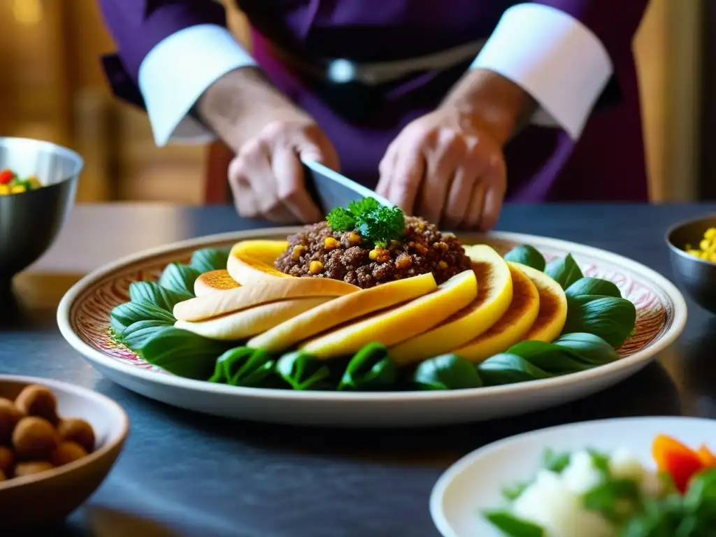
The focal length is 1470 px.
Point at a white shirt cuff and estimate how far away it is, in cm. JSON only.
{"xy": [549, 62], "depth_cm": 142.3}
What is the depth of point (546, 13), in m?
1.44
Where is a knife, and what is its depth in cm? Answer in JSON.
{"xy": [334, 187], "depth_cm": 122.4}
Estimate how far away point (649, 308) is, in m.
1.04
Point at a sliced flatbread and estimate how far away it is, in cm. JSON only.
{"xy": [342, 311], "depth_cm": 89.1}
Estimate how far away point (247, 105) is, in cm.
146.6
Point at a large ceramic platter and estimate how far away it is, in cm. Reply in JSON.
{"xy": [362, 408], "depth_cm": 83.2}
